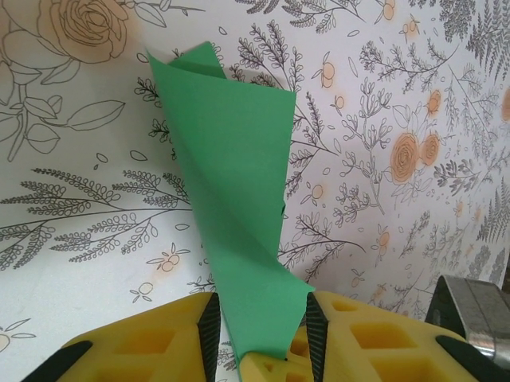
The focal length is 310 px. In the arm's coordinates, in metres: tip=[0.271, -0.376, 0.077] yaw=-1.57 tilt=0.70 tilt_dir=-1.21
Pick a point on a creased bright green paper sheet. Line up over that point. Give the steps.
Creased bright green paper sheet: pixel (231, 126)
Where the gripper would land: (179, 245)
Gap right in the picture ≈ 0.022 m
Gap up in the picture ≈ 0.052 m
Picture right, in the arm's axes = (cos(yaw), sin(yaw)) = (cos(-1.57), sin(-1.57)) = (0.001, -1.000)
Picture up, in the arm's axes = (-sin(yaw), cos(yaw)) = (1.000, 0.001)
Move = gap right · picture right + gap up · picture up = 0.022 · (0.001, -1.000) + 0.052 · (1.000, 0.001) = (0.052, -0.022) m
Target = tip + move = (0.271, -0.376) + (0.052, -0.022) = (0.323, -0.398) m
Distance to move = √(0.052² + (-0.022)²) = 0.056 m
Already lined up (within 0.02 m)? 0.056 ≥ 0.02, so no
